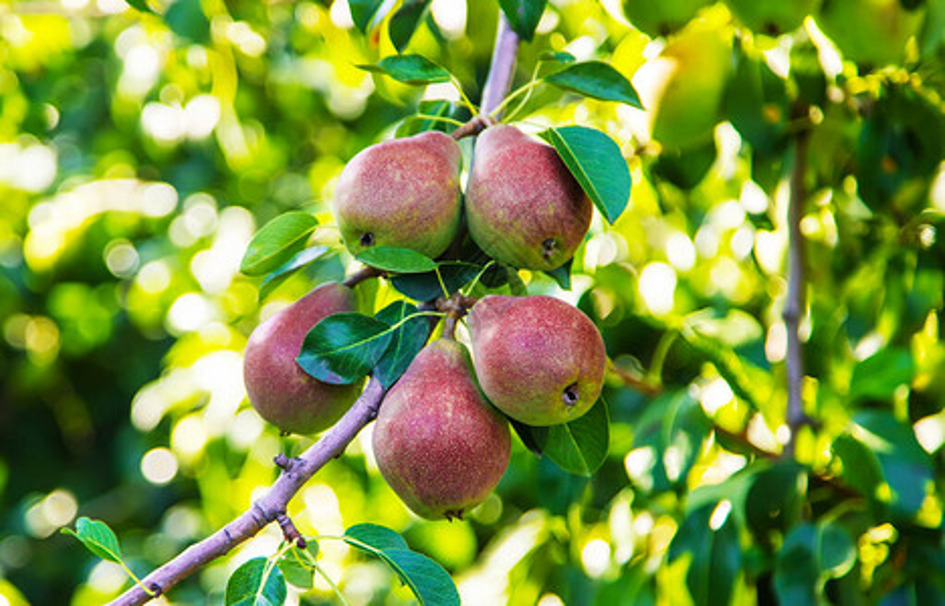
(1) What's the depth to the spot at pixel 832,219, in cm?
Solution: roughly 102.9 centimetres
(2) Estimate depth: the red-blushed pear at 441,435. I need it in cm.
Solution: roughly 67.5 centimetres
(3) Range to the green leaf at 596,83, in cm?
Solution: roughly 75.2 centimetres
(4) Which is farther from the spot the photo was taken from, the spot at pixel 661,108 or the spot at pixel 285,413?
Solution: the spot at pixel 661,108
